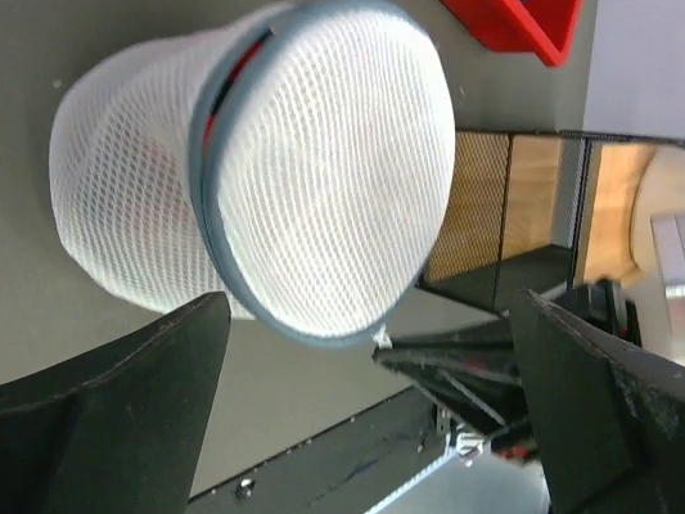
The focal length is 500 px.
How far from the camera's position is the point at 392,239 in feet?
0.851

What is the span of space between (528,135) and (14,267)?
51.8 centimetres

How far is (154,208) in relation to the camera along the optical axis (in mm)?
213

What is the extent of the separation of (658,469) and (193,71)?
19.0cm

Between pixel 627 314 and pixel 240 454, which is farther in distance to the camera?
pixel 240 454

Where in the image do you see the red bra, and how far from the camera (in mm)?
[252,54], 184 mm

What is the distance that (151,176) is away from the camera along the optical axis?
208mm

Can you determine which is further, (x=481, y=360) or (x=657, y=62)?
(x=657, y=62)

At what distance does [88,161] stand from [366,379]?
346 millimetres

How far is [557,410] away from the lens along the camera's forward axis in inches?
4.34

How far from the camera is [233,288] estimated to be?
200mm

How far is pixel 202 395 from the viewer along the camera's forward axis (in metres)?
0.129

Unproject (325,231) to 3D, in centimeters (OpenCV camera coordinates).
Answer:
(-0.7, -1.1, 22.4)

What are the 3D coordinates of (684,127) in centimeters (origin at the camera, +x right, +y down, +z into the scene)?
(49.0, -18.5, 68.6)

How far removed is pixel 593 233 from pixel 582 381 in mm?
321

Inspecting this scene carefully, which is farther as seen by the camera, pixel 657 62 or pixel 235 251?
pixel 657 62

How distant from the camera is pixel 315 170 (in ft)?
0.688

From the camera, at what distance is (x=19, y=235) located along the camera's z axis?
0.267 m
